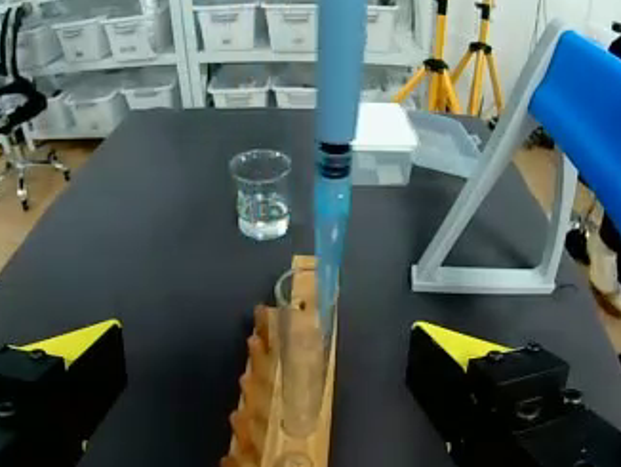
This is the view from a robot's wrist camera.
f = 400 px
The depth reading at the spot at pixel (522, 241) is 45.0cm.
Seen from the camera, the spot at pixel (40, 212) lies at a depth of 162.2cm.
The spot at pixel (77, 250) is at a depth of 42.3cm.
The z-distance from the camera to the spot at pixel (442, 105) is 181.3cm.
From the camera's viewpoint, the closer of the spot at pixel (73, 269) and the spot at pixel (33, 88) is the spot at pixel (73, 269).
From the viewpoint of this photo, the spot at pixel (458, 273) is 39.6cm away.
